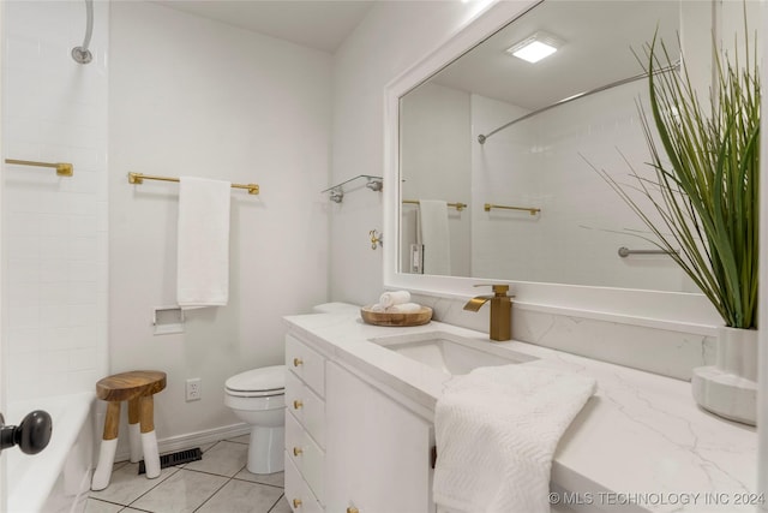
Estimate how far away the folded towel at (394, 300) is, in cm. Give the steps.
Endpoints: (378, 302), (410, 294)
Physical size ~ 13.2 cm
Apparent size = sqrt((410 - 378)**2 + (302 - 294)**2) = 33 px
Focal length ~ 360 px
Depth = focal length * physical size / apparent size = 360 * 13.2 / 33 = 144.0 cm
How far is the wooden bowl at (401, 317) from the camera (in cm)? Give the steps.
Endpoints: (361, 318), (433, 315)
Physical size ~ 27.8 cm
Apparent size = sqrt((433 - 361)**2 + (318 - 315)**2) = 72 px
Depth = focal length * physical size / apparent size = 360 * 27.8 / 72 = 139.0 cm
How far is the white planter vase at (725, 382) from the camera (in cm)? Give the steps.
Endpoints: (724, 326), (725, 419)
Physical size ~ 14.8 cm
Apparent size = sqrt((725 - 724)**2 + (419 - 326)**2) = 93 px
Depth = focal length * physical size / apparent size = 360 * 14.8 / 93 = 57.3 cm
